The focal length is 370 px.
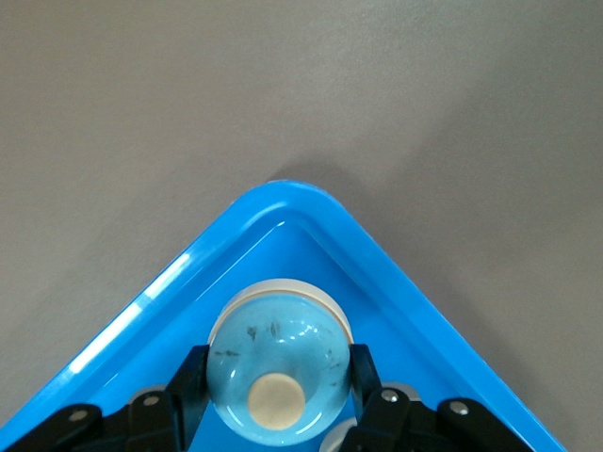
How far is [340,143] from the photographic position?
20.6cm

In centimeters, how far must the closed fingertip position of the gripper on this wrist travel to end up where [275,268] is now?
6.2

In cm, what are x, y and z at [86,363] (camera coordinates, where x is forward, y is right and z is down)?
(18.9, -11.4, 7.1)

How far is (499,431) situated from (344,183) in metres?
0.14

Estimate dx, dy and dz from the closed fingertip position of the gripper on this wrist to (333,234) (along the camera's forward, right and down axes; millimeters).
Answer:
(18, 25, -57)

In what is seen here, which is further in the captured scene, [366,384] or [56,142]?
[56,142]

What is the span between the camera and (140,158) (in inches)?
8.21

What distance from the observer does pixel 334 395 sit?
129mm

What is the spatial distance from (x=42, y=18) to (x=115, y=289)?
0.514 feet

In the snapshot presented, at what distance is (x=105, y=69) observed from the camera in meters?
0.20

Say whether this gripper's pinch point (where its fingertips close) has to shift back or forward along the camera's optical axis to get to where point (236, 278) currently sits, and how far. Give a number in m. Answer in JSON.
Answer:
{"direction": "forward", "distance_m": 0.051}

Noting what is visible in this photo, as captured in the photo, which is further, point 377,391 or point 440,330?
point 440,330

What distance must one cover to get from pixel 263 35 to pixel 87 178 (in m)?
0.13

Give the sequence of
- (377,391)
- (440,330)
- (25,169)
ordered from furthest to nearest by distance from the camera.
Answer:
(25,169)
(440,330)
(377,391)

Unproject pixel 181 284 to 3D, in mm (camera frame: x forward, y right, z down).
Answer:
(184, -62, 29)

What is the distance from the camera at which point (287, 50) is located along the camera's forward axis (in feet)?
0.65

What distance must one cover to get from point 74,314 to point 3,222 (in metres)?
0.07

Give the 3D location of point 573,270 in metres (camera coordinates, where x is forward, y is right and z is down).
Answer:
(0.215, 0.161, 0.026)

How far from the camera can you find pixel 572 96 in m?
0.20

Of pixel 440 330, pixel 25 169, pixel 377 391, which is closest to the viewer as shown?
pixel 377 391

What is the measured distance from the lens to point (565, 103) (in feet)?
0.66

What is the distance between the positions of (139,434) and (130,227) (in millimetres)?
148

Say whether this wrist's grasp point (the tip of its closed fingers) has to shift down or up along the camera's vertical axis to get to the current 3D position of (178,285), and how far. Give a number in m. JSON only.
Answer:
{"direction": "up", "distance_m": 0.030}

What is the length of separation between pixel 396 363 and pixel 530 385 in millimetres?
89

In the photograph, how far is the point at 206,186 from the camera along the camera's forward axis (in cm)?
21.1

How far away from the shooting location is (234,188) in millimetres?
211
